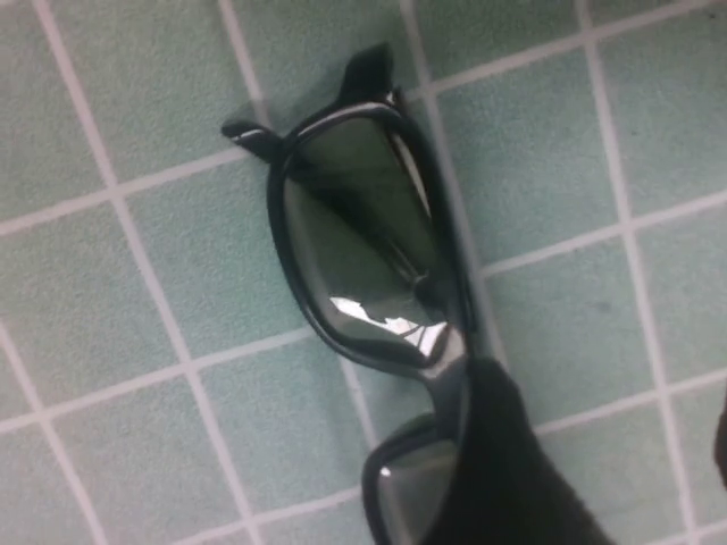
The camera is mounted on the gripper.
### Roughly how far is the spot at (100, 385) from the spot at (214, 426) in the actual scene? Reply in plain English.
Best guess: 3.3 cm.

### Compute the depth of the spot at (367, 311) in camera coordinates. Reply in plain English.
About 18.6 cm.

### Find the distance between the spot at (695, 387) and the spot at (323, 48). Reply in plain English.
Approximately 14.4 cm.

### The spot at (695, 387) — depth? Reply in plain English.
I'd estimate 20.5 cm.

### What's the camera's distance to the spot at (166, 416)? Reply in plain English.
It's 19.3 cm away.

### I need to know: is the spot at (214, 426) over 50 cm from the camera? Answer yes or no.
no

